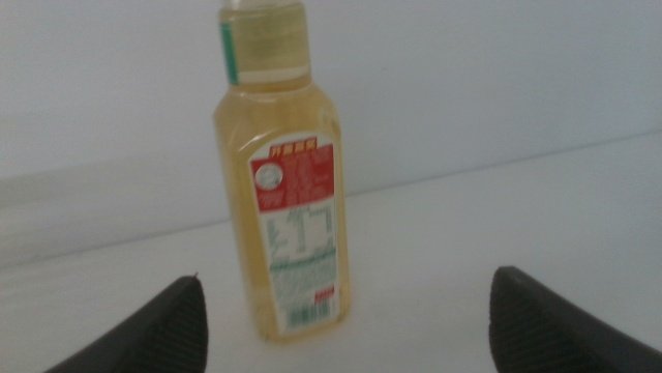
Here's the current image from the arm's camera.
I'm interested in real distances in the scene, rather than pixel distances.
Tell me the distance between the spot at pixel (x=344, y=280) and the spot at pixel (x=332, y=211). -> roughly 58 millimeters
need distance the spot at pixel (x=303, y=115) to the spot at pixel (x=288, y=155) -> roughly 20 millimeters
Find the depth of the spot at pixel (x=303, y=115). -> roughly 212 millimeters
From where this photo was taken, how far away is the spot at pixel (x=332, y=211)? -> roughly 238 millimeters
Need depth of the spot at pixel (x=344, y=280) from the camera. -> roughly 277 millimeters
Which lies at the greater depth: the spot at pixel (x=82, y=96) or the spot at pixel (x=288, y=155)? -> the spot at pixel (x=82, y=96)
Check whether the distance from the camera to the spot at pixel (x=173, y=248) exceeds 500 millimeters. Answer yes or no. -> no
So how far away from us is the spot at pixel (x=344, y=35) in this picture? -> roughly 366 millimeters
